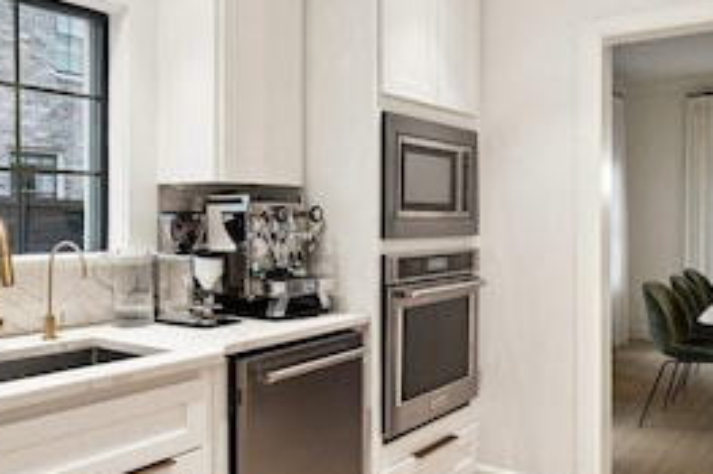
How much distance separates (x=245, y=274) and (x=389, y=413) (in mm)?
785

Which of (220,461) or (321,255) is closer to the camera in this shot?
(220,461)

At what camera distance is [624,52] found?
6475 mm

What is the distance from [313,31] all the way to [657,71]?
535 centimetres

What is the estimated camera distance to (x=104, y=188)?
264cm

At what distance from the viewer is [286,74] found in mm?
2796

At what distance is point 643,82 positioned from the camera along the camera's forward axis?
7.66 metres

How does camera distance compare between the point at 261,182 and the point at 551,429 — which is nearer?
the point at 261,182

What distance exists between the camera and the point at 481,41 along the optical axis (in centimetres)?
342

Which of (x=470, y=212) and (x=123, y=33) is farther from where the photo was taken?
(x=470, y=212)

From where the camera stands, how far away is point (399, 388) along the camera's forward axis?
284cm

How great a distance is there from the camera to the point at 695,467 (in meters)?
3.80

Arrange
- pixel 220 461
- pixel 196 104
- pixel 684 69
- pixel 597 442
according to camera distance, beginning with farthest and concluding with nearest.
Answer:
pixel 684 69 > pixel 597 442 > pixel 196 104 > pixel 220 461

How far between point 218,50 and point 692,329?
3929 mm

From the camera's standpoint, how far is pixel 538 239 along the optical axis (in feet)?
10.7

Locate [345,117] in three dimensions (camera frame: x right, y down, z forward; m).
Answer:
(-0.04, -0.46, 2.78)

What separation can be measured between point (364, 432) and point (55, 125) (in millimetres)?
1569

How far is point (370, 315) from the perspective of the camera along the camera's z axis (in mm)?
2724

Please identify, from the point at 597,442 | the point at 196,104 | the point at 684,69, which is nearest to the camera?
the point at 196,104

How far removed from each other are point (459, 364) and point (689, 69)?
5.14 metres

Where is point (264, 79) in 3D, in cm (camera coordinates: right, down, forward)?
(-35, -59, 270)

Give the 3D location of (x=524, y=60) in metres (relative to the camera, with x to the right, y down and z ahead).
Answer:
(0.77, -0.81, 3.29)

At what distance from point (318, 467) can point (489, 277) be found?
1372mm
